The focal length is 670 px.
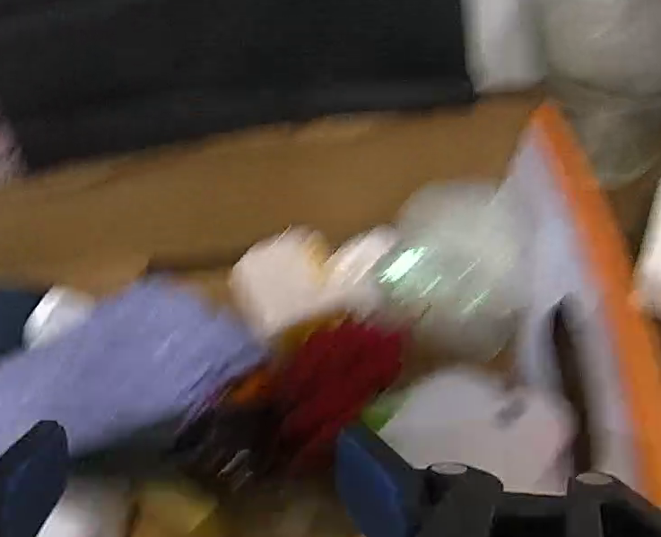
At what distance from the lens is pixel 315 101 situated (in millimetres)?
314

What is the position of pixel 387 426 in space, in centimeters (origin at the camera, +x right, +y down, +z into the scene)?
(1.8, 4.8, 20.1)

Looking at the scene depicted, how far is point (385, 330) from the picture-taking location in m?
0.219

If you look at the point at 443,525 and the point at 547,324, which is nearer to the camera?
the point at 443,525

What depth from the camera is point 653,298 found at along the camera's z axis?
10.24 inches

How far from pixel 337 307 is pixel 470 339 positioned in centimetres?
5.0

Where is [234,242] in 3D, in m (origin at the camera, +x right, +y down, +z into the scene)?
(-0.046, -0.012, 0.316)

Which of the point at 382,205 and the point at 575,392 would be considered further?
the point at 382,205

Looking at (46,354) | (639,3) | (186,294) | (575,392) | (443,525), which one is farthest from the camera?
(639,3)

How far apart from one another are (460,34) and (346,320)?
0.451 ft

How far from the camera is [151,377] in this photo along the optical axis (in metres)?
0.224

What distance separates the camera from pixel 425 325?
22.6 centimetres

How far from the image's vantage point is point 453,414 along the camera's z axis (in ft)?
0.652

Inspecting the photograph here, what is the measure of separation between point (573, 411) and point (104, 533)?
0.161 meters

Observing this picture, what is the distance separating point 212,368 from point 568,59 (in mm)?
215

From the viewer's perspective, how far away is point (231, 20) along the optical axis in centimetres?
28.9

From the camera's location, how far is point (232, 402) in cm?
22.0

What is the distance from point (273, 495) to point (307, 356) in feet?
0.163

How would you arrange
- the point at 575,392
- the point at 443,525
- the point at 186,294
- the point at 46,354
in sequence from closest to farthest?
the point at 443,525 < the point at 575,392 < the point at 46,354 < the point at 186,294

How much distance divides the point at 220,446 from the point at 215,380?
1.04 inches

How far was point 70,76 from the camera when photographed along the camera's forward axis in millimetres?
317

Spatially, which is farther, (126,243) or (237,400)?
(126,243)

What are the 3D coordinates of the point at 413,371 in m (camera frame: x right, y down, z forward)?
(0.028, 0.033, 0.217)
